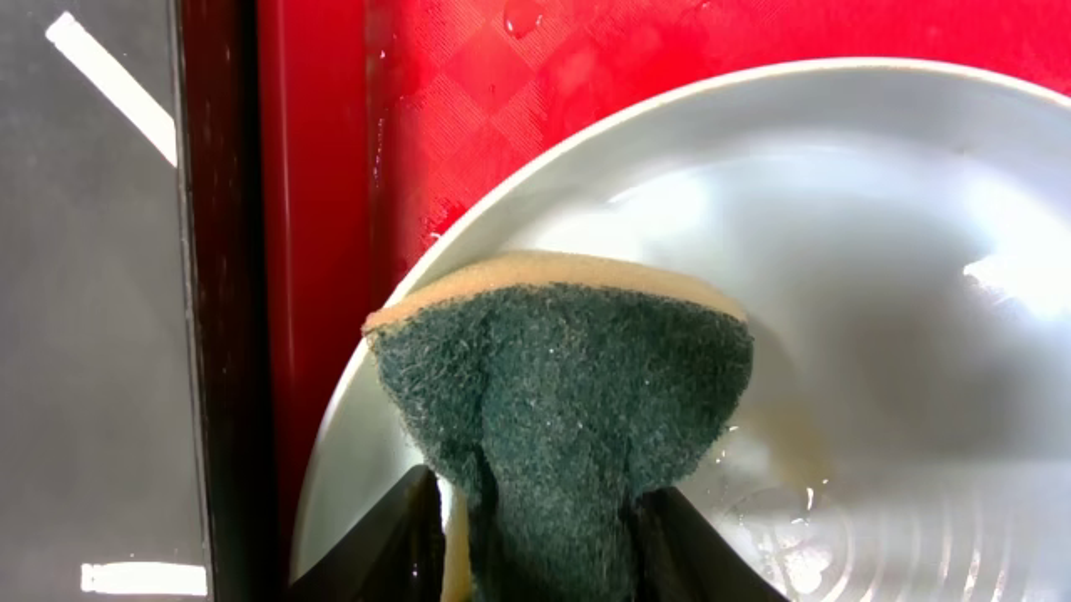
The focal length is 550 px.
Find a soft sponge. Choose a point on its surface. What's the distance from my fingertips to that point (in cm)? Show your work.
Where the fingertips would meet: at (530, 494), depth ≈ 9.5 cm
Soft sponge: at (561, 385), depth ≈ 8.4 cm
Ahead = object depth - fingertip depth = 8.4 - 9.5 = -1.1 cm
Right of the fingertips ≈ 0.5 cm
Down from the fingertips ≈ -2.1 cm
Distance = √(ahead² + right² + down²) = √((-1.1)² + 0.5² + (-2.1)²) = 2.4 cm
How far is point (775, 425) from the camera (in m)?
0.11
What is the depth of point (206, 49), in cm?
6.9
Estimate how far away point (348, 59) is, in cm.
9.8
